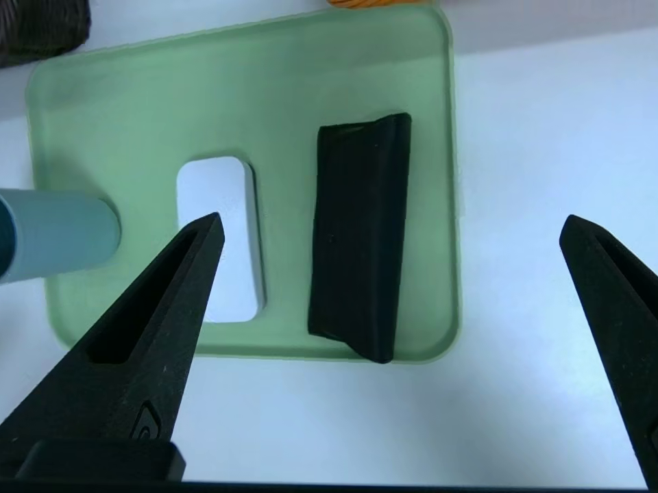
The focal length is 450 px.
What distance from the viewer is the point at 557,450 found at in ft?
1.03

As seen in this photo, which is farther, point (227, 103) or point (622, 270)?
point (227, 103)

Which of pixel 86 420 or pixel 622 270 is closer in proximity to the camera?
pixel 86 420

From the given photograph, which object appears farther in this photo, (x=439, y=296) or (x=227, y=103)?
(x=227, y=103)

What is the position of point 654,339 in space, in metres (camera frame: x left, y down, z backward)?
(-0.057, 0.016, -0.075)

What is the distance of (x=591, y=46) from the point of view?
0.965 ft

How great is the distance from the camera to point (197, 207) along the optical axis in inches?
13.97

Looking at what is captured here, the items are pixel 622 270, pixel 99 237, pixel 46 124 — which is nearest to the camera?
pixel 622 270

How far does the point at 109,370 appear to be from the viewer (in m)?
0.07

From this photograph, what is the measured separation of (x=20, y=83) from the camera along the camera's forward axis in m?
0.44

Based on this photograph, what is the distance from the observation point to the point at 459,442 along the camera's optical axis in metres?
0.34

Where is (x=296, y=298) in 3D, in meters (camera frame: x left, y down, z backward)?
(0.026, 0.043, -0.368)

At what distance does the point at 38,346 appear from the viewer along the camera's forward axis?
457 millimetres

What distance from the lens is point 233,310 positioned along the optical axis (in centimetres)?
35.7

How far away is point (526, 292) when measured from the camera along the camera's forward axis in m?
0.32

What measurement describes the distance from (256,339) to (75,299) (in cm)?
19.0

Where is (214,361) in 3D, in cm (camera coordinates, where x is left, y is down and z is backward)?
(10.1, 10.2, -39.8)

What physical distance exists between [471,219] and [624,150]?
0.364 feet

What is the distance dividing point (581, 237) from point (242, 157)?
1.014ft

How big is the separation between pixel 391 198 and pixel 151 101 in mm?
236

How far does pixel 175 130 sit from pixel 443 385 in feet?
1.01

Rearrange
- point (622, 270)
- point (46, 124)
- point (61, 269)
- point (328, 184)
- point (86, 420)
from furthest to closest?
1. point (46, 124)
2. point (61, 269)
3. point (328, 184)
4. point (622, 270)
5. point (86, 420)

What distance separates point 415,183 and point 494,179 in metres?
0.06
